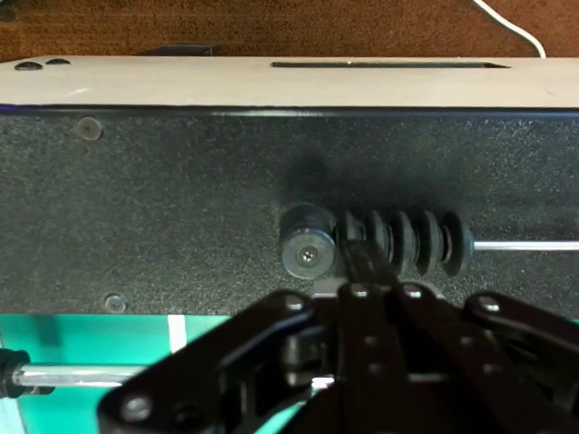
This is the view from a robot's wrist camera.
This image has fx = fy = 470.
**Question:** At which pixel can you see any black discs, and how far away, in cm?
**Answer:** (428,241), 21.8 cm

